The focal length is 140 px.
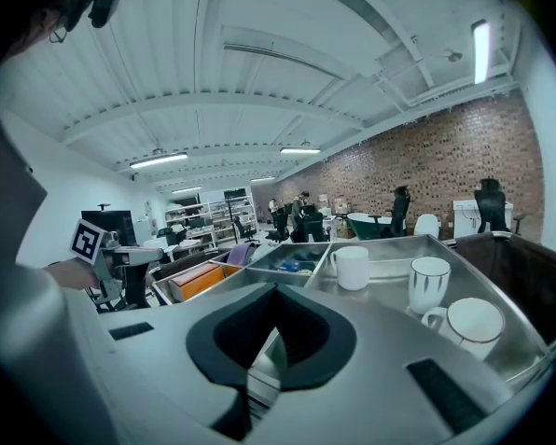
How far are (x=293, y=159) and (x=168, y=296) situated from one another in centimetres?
513.9

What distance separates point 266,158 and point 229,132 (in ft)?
6.277

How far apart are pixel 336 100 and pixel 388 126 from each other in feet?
4.281

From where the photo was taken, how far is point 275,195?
5.142m

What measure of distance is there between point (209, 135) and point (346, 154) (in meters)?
3.348

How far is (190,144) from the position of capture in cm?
249.1

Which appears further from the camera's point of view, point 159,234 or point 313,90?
point 159,234

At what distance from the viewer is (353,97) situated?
1730mm

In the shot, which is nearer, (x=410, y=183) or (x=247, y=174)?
(x=410, y=183)

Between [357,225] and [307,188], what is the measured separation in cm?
259.0

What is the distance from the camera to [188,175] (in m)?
3.892

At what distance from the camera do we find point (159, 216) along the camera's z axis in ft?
12.579

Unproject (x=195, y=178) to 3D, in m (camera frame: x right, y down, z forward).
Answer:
(-2.779, -1.447, 4.204)

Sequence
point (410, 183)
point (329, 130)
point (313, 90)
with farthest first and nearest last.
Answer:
point (329, 130), point (410, 183), point (313, 90)

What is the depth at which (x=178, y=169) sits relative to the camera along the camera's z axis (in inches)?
143.25

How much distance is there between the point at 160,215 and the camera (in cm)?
397.7

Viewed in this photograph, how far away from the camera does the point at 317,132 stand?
303.7cm

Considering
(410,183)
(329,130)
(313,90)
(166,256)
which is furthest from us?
(329,130)

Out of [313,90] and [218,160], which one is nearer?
[313,90]

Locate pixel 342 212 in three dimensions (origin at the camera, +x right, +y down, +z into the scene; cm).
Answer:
(175.3, -26.7, 358.4)

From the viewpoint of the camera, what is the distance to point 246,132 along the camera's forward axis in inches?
101.64

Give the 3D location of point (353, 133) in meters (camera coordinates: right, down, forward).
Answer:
(1.883, -2.204, 2.882)

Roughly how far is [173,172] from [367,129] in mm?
5532
